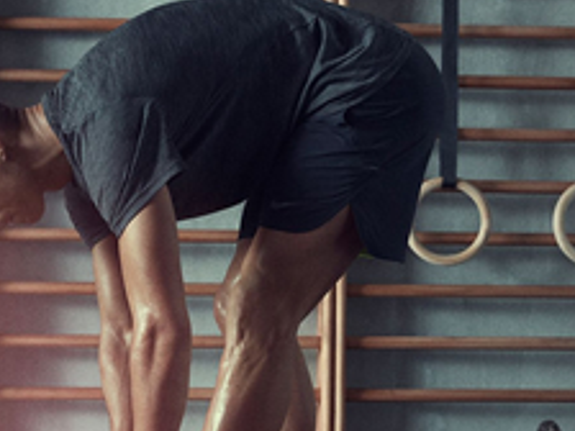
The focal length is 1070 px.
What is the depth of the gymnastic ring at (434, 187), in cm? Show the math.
Endpoints: (441, 177), (441, 266)
Actual span ≈ 25.1 cm
Span in the image = 266 - 177 = 89 px
Distance = focal length * actual span / span in the image = 1070 * 25.1 / 89 = 301.8 cm
